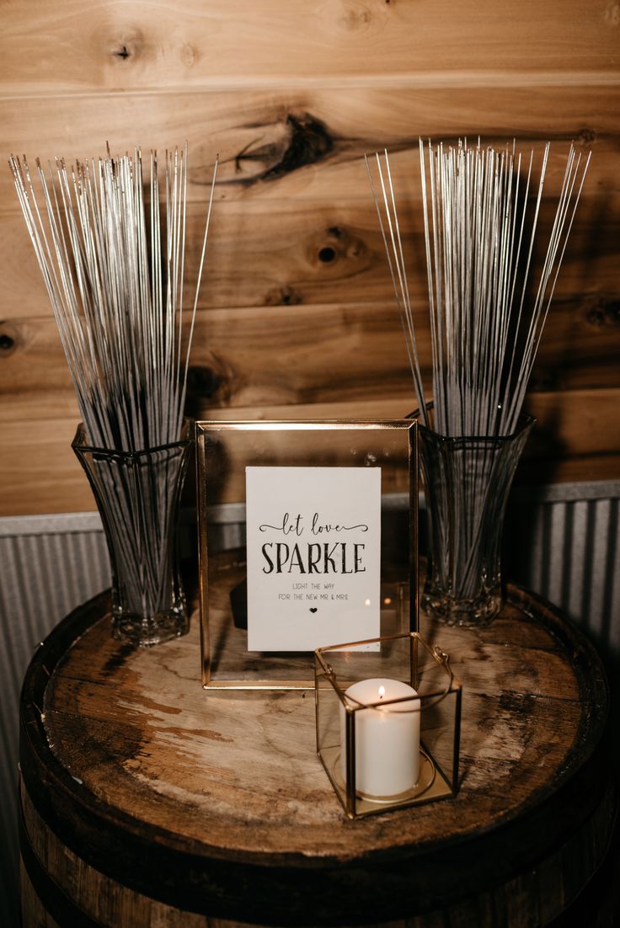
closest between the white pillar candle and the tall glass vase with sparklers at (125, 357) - The white pillar candle.
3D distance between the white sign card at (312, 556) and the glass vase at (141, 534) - 192mm.
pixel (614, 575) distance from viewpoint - 1550mm.
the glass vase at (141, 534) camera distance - 1168mm.
